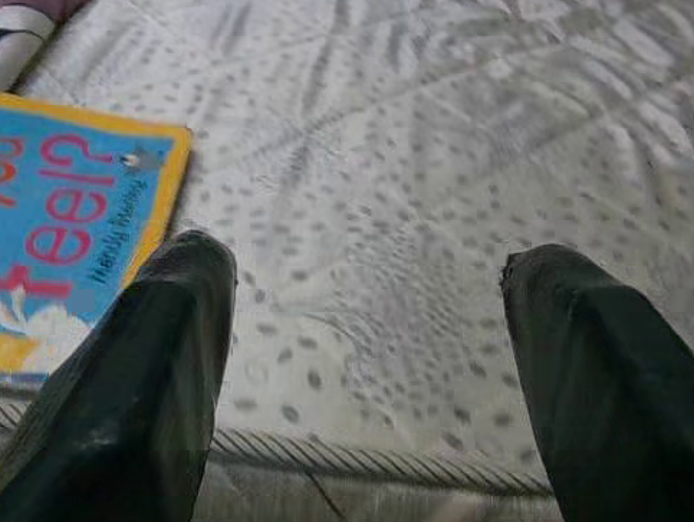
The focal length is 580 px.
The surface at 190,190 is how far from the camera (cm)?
Roughly 31.2cm.

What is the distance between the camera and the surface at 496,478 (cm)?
Depth: 22.5cm.

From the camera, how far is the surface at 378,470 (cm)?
Somewhere near 22.1cm.

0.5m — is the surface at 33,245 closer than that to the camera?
yes

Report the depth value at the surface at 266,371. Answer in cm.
Around 24.1cm.

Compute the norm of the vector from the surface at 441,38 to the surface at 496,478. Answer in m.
It's about 0.368m.

